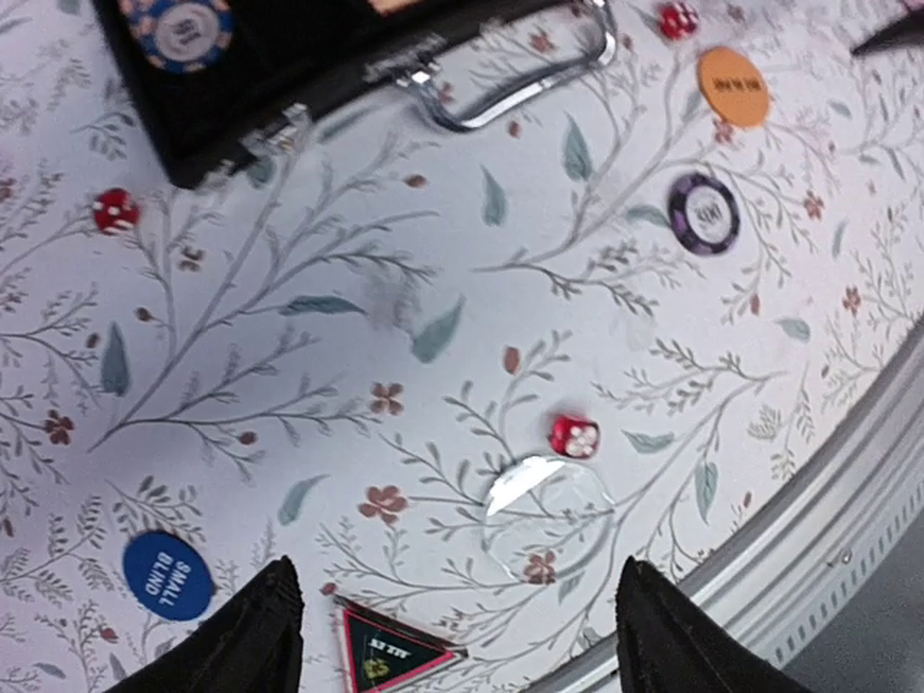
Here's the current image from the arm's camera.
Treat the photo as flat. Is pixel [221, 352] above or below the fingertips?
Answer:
above
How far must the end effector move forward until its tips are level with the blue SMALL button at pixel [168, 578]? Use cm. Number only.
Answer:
5.7
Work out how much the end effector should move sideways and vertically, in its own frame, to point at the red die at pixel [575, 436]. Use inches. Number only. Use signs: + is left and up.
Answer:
[-2.0, -1.6]
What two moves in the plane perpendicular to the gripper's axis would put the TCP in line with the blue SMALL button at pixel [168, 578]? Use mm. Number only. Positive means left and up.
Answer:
[138, -95]
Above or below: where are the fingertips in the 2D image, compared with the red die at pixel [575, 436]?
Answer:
below
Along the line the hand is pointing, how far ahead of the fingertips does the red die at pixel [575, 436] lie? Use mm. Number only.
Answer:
109
